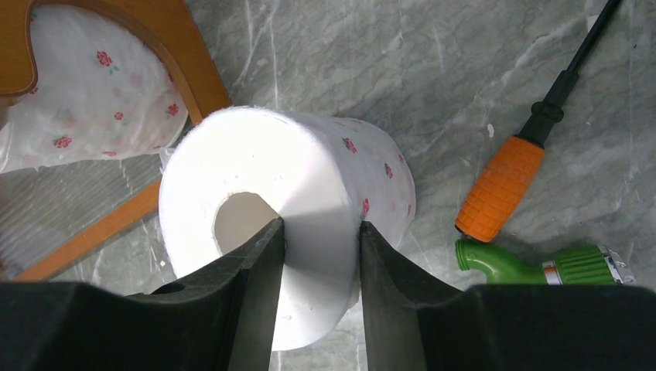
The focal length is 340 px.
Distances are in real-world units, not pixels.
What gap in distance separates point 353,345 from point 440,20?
24.7 cm

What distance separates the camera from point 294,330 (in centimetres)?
14.7

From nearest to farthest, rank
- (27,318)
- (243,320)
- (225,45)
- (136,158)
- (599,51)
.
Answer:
(27,318) < (243,320) < (599,51) < (225,45) < (136,158)

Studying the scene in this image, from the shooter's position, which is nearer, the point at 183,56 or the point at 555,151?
the point at 555,151

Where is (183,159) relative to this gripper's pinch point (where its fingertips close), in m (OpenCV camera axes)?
(-0.064, -0.030, 0.006)

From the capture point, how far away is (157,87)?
0.798ft

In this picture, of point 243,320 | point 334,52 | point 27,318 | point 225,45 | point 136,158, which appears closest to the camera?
point 27,318

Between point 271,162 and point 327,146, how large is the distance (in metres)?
0.025

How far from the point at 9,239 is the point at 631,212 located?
2.231 ft

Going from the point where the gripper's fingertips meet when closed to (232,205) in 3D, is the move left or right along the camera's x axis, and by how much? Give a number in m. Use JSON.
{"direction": "left", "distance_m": 0.041}

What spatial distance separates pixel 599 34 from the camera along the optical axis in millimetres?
175

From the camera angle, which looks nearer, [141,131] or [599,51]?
[599,51]

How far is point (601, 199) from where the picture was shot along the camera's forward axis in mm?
190

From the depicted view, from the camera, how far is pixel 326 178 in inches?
5.10

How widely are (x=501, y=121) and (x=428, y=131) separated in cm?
4.4

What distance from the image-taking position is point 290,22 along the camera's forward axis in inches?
9.82

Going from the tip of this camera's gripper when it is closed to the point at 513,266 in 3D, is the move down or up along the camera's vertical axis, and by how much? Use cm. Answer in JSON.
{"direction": "down", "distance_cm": 3.0}

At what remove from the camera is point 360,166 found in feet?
0.489

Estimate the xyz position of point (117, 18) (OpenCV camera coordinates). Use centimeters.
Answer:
(-14.5, -11.0, 22.2)

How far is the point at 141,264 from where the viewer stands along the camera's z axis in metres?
0.361

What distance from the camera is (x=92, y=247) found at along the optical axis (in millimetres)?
352

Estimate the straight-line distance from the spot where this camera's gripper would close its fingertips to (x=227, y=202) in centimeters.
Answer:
4.4

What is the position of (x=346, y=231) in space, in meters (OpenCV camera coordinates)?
(0.005, 0.018, 0.130)

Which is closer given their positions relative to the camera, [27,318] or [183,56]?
[27,318]

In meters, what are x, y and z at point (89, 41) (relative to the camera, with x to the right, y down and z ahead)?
(-0.150, -0.087, 0.204)

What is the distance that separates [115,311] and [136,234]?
0.369 meters

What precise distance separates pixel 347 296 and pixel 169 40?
0.228m
